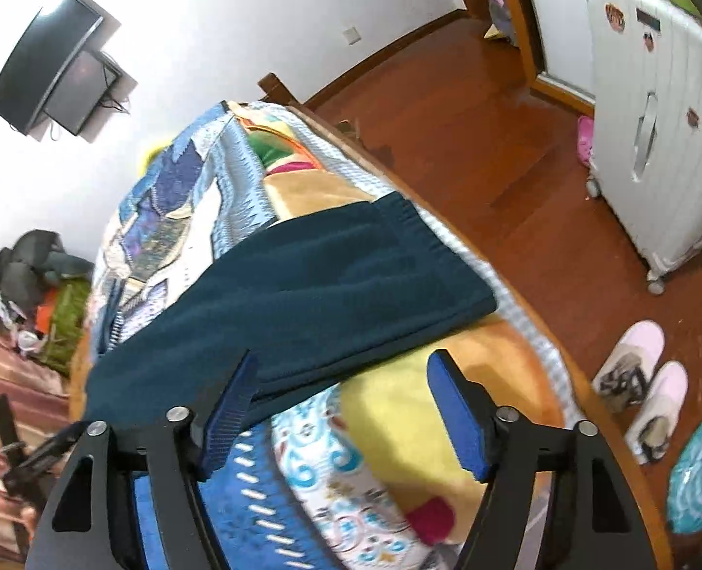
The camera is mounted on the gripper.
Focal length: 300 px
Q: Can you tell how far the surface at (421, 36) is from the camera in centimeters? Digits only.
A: 140.0
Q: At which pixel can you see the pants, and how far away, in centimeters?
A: (301, 294), 20.6 cm
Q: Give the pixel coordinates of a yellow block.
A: not in this picture
